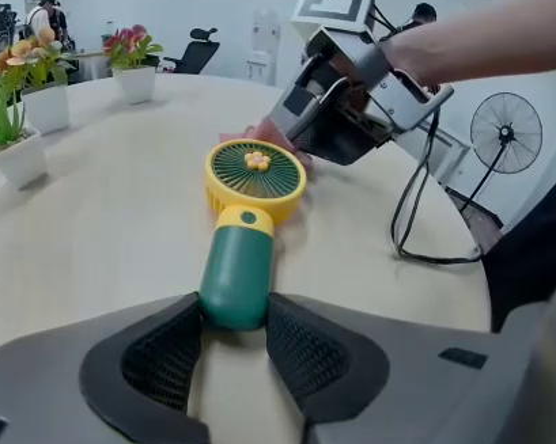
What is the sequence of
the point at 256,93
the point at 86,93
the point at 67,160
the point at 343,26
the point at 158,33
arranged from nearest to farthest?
the point at 343,26
the point at 67,160
the point at 86,93
the point at 256,93
the point at 158,33

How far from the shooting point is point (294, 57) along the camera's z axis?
82.06 inches

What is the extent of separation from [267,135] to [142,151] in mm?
150

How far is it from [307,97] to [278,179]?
85 millimetres

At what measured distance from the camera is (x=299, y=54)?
80.85 inches

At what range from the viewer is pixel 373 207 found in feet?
0.77

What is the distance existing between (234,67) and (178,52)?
35.99 inches

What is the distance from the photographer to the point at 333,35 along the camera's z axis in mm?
130

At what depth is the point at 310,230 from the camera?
7.20 inches

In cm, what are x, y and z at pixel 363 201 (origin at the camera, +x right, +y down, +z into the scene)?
(10.0, -2.2, 23.8)

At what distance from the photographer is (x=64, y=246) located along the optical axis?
3.88 inches

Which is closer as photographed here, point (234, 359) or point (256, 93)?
point (234, 359)

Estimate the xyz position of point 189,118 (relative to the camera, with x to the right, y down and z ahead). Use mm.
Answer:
(-143, -172, 293)

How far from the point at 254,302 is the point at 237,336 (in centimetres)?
2.6

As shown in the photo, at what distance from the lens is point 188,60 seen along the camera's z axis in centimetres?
167.7

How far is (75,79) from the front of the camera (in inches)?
77.65

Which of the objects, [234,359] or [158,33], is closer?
[234,359]

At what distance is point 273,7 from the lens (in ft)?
5.56

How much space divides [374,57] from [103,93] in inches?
22.13

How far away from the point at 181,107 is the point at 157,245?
32.5 centimetres

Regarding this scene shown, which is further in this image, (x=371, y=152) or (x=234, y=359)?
(x=371, y=152)

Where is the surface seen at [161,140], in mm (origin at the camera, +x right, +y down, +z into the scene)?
(-148, -105, 223)

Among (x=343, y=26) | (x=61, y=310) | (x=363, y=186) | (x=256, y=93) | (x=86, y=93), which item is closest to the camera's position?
(x=61, y=310)
